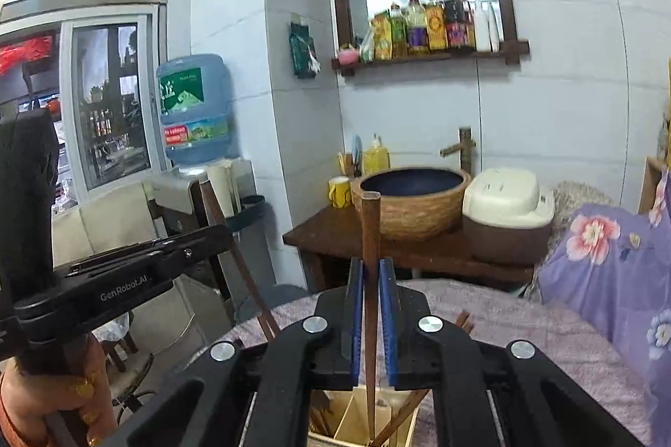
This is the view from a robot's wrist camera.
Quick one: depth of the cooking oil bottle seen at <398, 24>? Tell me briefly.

Roughly 972 mm.

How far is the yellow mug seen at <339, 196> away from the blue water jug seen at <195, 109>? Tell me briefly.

Somewhere around 645 mm.

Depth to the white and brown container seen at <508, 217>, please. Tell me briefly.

Depth: 614 mm.

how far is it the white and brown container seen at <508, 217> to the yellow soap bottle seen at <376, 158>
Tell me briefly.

About 673 mm.

